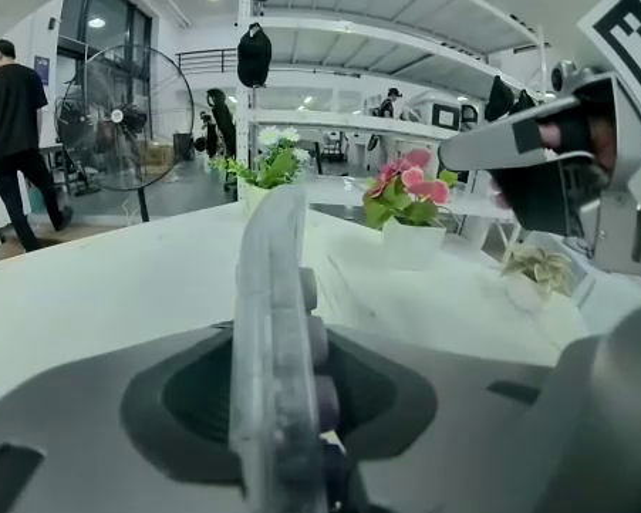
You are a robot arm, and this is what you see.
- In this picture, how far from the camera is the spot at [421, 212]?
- Roughly 25.3 cm.
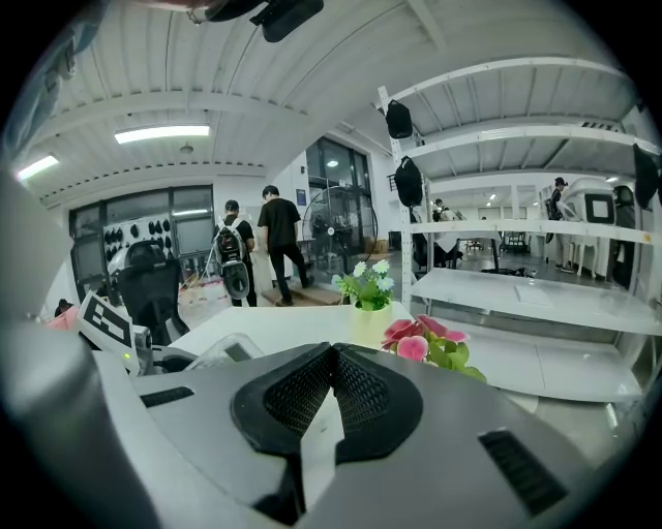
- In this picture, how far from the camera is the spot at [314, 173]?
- Roughly 451.1 cm.
